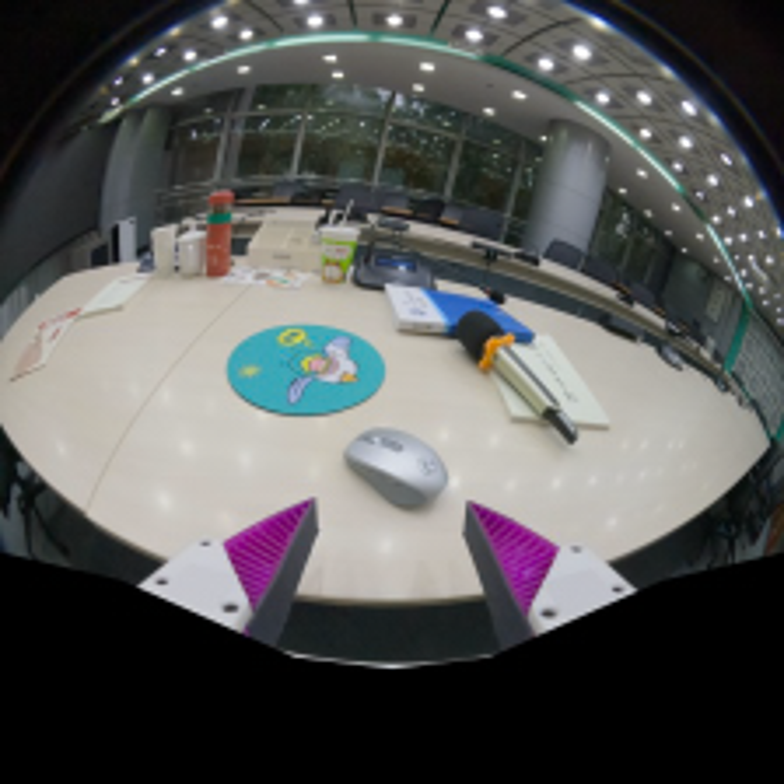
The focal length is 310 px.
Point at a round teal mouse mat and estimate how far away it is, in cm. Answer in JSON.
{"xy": [309, 365], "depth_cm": 40.1}
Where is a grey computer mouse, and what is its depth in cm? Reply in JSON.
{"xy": [397, 463], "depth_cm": 26.1}
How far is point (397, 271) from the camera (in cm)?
71.5
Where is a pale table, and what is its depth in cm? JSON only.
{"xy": [141, 421], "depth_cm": 26.1}
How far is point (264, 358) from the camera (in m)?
0.396
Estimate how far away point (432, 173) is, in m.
4.292
